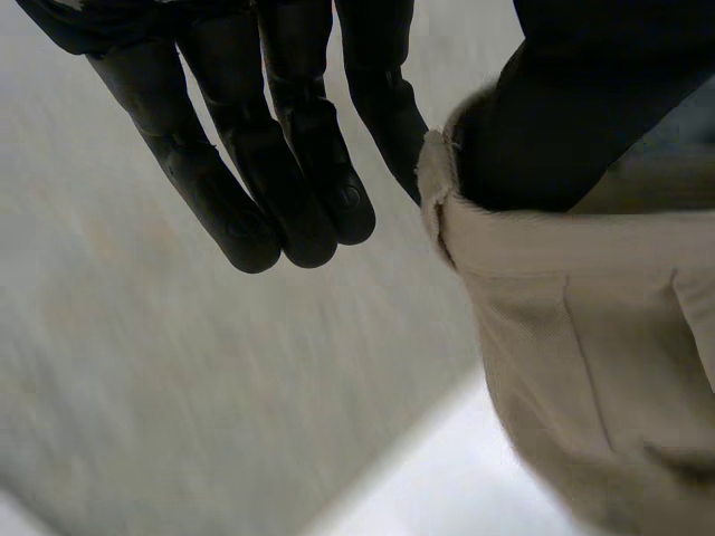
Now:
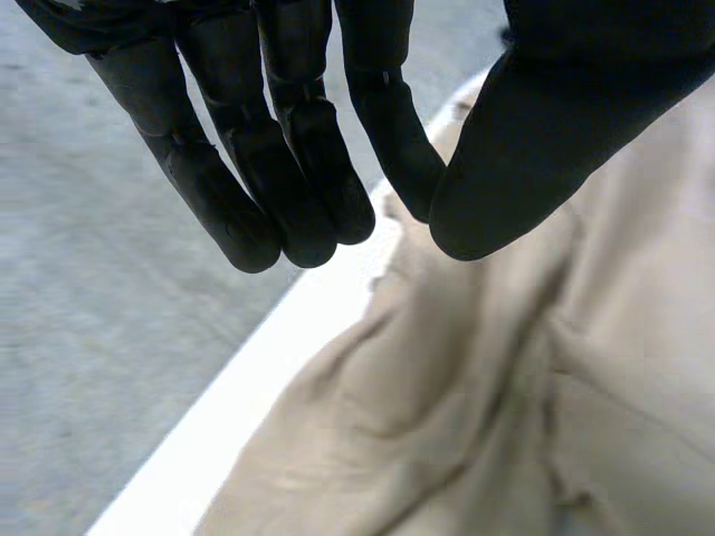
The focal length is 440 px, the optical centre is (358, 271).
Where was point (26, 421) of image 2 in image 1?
[328, 402]
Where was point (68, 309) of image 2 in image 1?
[371, 308]
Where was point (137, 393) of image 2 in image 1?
[415, 396]
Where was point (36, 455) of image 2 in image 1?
[331, 434]
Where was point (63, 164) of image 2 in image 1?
[383, 178]
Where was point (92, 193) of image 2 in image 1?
[402, 205]
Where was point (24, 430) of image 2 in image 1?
[326, 410]
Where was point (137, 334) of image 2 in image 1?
[422, 340]
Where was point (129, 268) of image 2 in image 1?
[422, 277]
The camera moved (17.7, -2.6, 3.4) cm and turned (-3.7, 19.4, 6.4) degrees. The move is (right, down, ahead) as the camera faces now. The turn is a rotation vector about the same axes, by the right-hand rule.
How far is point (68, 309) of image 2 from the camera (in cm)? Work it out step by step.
In image 1: (371, 308)
Lens distortion: small
Corrected for the turn = (371, 308) rotated by (3.7, -19.4, -6.4) degrees = (221, 287)
Parallax in x = 221 − 68 = 153 px
Pixels from centre = 221 − 358 = -137 px
Depth = (focal length × move right − pixels from centre × move ahead) ÷ parallax = (440 × 17.7 − (-137) × 3.4) ÷ 153 = (7788 − (-465.8)) ÷ 153 = 8253.8 ÷ 153 = 53.9 cm
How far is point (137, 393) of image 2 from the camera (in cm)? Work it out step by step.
In image 1: (415, 396)
Lens distortion: small
Corrected for the turn = (415, 396) rotated by (3.7, -19.4, -6.4) degrees = (277, 368)
Parallax in x = 277 − 137 = 140 px
Pixels from centre = 277 − 358 = -81 px
Depth = (focal length × move right − pixels from centre × move ahead) ÷ parallax = (440 × 17.7 − (-81) × 3.4) ÷ 140 = (7788 − (-275.4)) ÷ 140 = 8063.4 ÷ 140 = 57.6 cm
